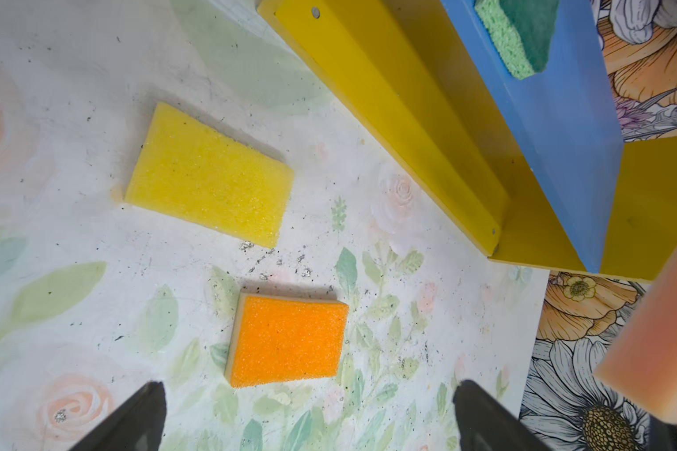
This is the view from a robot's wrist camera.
Looking at the fingertips, which is closer: the dark green sponge near (518, 0) or the orange sponge near (288, 333)? Answer in a sentence.
=> Of the dark green sponge near (518, 0) and the orange sponge near (288, 333), the fingers are closer to the orange sponge.
Looking at this frame, should the TCP go left to align with the yellow sponge near (206, 180)? Yes or no?
=> Yes.
Could you work out how far sideways the hand has to go to line up with the cream rectangular foam sponge near (641, 364)? Answer in a sentence.
=> In the left-right direction, the cream rectangular foam sponge near (641, 364) is displaced from the claw by 6.6 inches right.
The yellow sponge near (206, 180) relative to the end effector axis, up/down, as seen from the wrist camera? Answer in a sentence.
=> Looking through the wrist camera, the vertical separation between the gripper's forward line and the yellow sponge near (206, 180) is 0.8 inches up.
What is the projected distance from the fingertips to the yellow sponge near (206, 180) along the approach direction? Answer in a sentence.
=> Looking down the gripper's axis, the fingertips are behind the yellow sponge near (206, 180) by 6.0 inches.
Given the gripper's current pointing direction, how far ahead of the fingertips is the cream rectangular foam sponge near (641, 364)? Answer in a sentence.
=> Measured along the approach axis, the fingertips are short of the cream rectangular foam sponge near (641, 364) by 1.7 inches.
